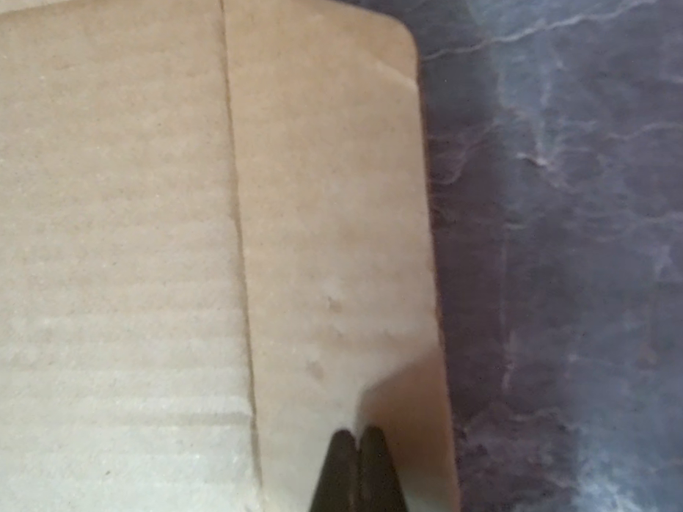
The surface at (293, 419) is at a depth of 0.118 m.
The surface at (432, 53) sits 0.103 m from the camera.
By my estimate, the surface at (205, 22) is 0.110 m from the camera.
By my estimate, the surface at (128, 309) is 0.124 m from the camera.
The camera's distance to the surface at (479, 158) comes out to 0.104 m.
The surface at (593, 417) appears at a camera distance of 0.107 m.
Seen from the camera, the surface at (169, 29) lies at a depth of 0.112 m.
The segment joining the surface at (205, 22) and the surface at (169, 29) has a length of 0.009 m.
